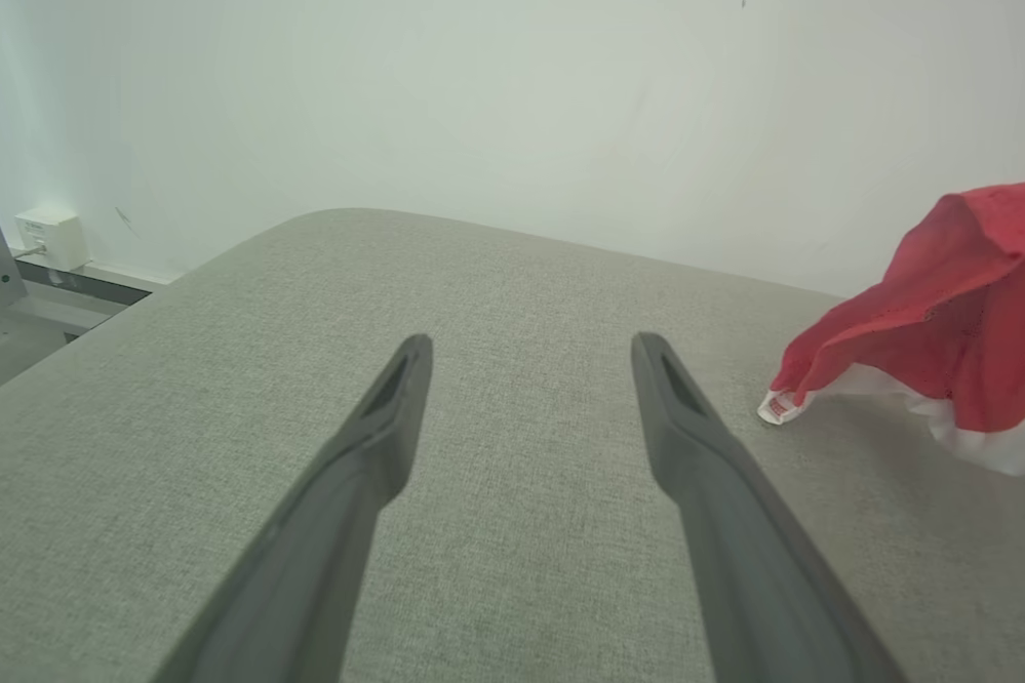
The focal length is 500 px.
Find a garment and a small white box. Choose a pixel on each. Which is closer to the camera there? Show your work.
Garment: at (1015, 325), depth ≈ 20.1 cm
Small white box: at (48, 225), depth ≈ 75.0 cm
Depths: 20.1 < 75.0
Closer: garment
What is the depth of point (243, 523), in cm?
20.7
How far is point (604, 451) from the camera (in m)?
0.250
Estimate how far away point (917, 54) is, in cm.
50.1
